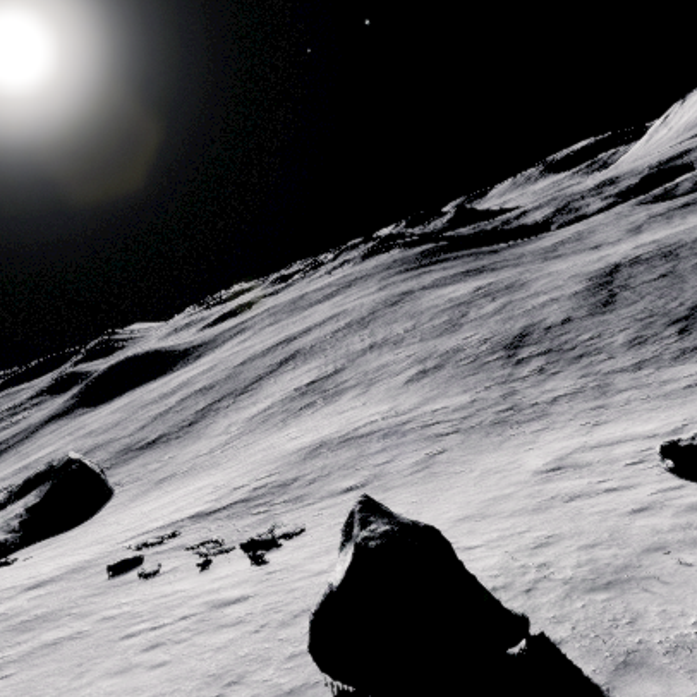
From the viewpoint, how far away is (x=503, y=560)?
12.0 metres

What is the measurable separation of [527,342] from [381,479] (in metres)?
24.3

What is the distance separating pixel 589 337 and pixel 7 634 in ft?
122

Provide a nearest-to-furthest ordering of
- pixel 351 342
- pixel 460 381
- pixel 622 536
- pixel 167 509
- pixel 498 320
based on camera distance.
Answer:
pixel 622 536 < pixel 167 509 < pixel 460 381 < pixel 498 320 < pixel 351 342

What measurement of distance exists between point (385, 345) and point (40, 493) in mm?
37187

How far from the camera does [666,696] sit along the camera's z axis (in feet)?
22.5

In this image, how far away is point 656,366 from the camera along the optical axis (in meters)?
31.1

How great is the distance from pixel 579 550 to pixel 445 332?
149 ft

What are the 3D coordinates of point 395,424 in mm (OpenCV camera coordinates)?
(2605, 4483, 31815)

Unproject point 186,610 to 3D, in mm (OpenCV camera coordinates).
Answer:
(-4025, 6477, 13092)

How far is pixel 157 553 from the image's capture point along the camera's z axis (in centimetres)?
2063

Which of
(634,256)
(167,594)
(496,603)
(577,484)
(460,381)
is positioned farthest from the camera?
(634,256)

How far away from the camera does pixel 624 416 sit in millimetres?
23904

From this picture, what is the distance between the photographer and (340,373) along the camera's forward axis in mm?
58471

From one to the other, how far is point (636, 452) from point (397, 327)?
167ft

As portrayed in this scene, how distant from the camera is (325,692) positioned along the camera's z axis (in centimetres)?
834

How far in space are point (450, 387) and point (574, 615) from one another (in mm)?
29240

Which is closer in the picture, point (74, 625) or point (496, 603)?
point (496, 603)

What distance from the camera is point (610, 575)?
10329 millimetres

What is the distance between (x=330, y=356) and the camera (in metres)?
69.8

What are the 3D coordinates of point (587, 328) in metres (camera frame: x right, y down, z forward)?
(17.29, -1.32, 41.56)

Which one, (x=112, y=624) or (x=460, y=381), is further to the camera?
(x=460, y=381)

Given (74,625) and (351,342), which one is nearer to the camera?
(74,625)
